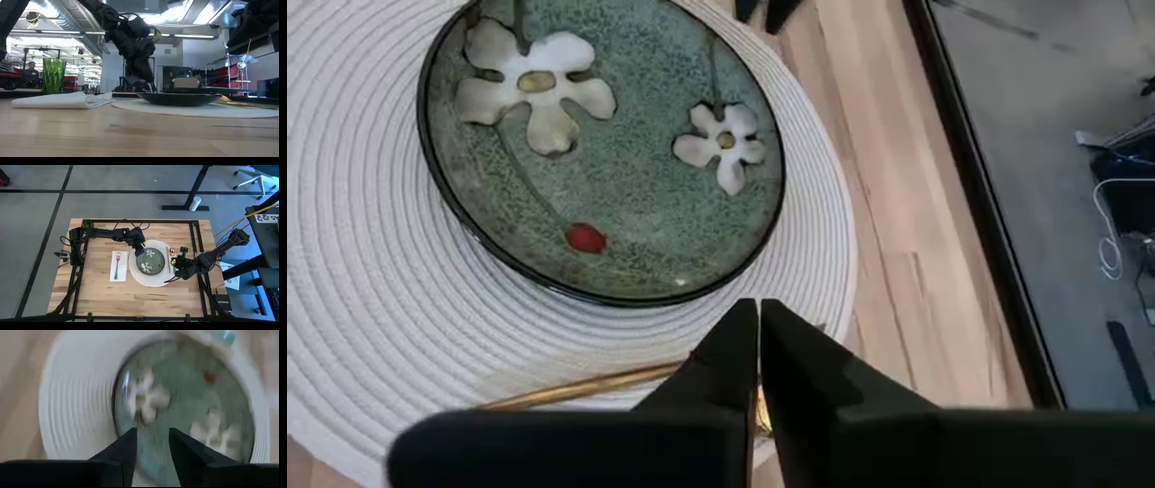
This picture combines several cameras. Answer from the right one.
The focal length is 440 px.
(1) Report the distance the gold-coloured utensil seen at (581,391) lies ahead of the fingertips along the gripper's heading.
Solution: about 0.091 metres
(2) Which side of the fingers is the gold-coloured utensil seen at (581,391) on, and how far over?
Solution: left by 0.083 metres
